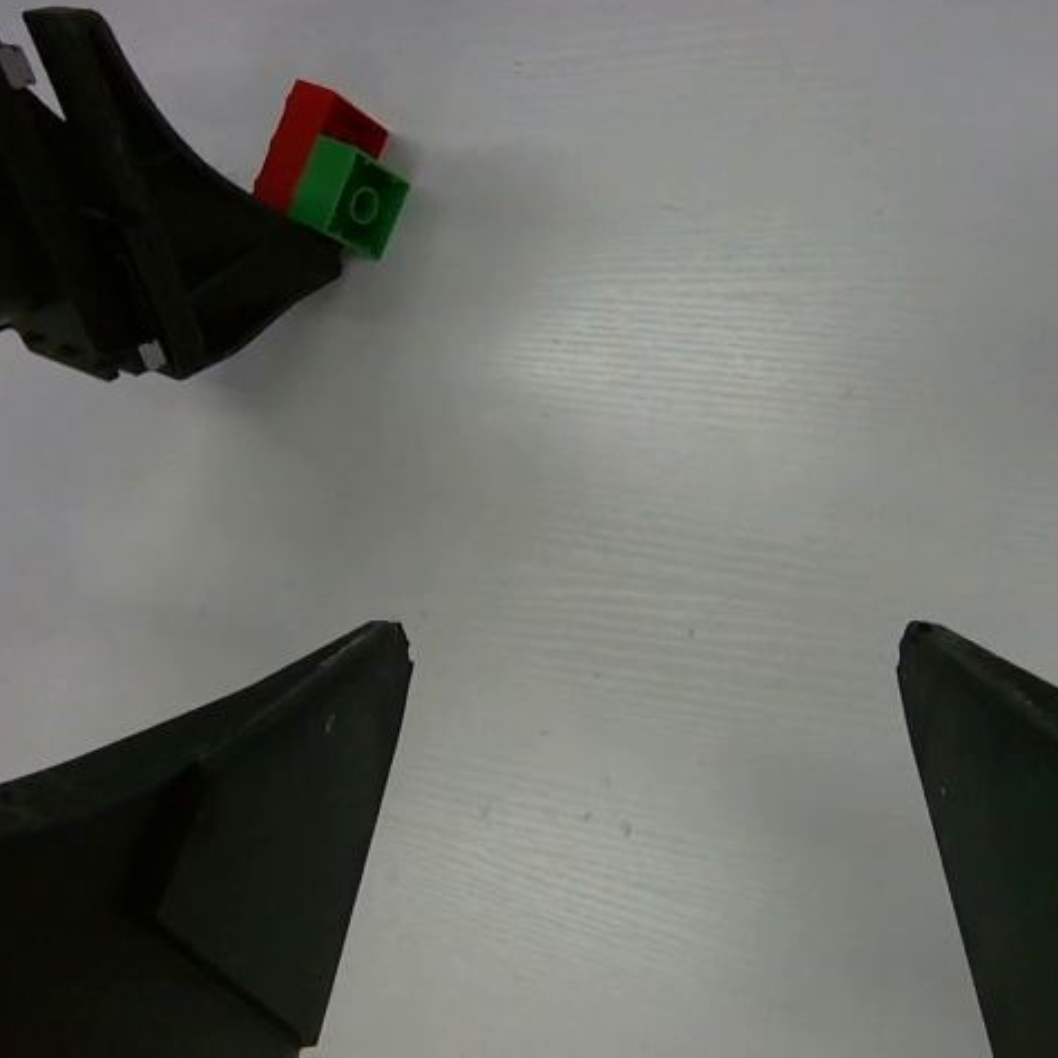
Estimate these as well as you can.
If arms enter from the left and right edges of the photo and the nearer arm always does the grasp, should the left arm take the red lego near x=315, y=110? Format: JSON
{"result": "yes"}

To move the green brick near x=351, y=197 toward the middle of the image, do I slide it right or left? Format: JSON
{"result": "right"}

